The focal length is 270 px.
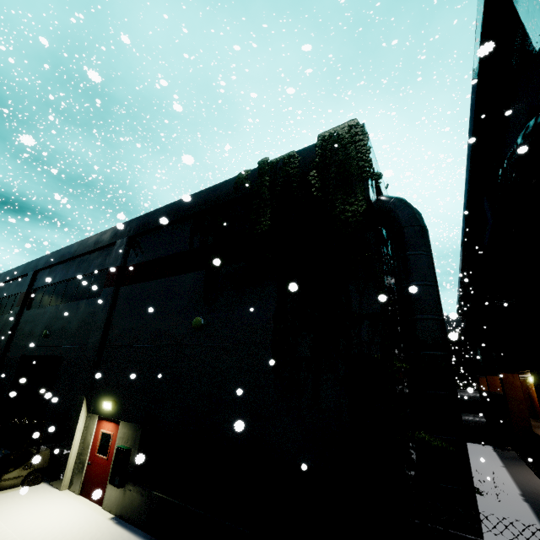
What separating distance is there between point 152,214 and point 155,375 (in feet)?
23.1

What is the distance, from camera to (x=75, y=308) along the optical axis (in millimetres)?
13789

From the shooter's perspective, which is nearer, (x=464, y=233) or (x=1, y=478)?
(x=1, y=478)

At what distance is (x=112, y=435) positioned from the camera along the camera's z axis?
925cm

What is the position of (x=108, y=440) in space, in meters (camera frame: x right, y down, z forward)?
(-5.58, 5.90, 9.33)

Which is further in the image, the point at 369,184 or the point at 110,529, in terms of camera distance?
the point at 110,529

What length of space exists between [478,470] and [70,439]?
19.7 metres

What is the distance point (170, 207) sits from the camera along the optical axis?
11.7 metres

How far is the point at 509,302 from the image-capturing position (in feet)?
51.5

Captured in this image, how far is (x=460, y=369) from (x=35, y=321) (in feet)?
194

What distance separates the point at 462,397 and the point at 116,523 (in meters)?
26.1

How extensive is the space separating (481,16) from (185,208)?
11.9 m

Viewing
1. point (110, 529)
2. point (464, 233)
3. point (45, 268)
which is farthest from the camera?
point (464, 233)

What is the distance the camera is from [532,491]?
1198cm

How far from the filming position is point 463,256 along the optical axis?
80.6ft

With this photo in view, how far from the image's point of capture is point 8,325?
17562 millimetres

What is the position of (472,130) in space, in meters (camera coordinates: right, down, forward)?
(9.33, -6.44, 12.46)

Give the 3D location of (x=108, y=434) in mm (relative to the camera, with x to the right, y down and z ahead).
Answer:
(-5643, 5761, 9430)

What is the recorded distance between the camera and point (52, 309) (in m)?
15.2

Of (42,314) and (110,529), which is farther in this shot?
(42,314)

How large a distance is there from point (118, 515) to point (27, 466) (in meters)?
4.54

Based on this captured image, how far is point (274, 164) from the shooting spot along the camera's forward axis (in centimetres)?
900

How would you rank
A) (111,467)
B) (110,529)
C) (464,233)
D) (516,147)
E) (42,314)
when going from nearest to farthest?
(516,147), (110,529), (111,467), (42,314), (464,233)
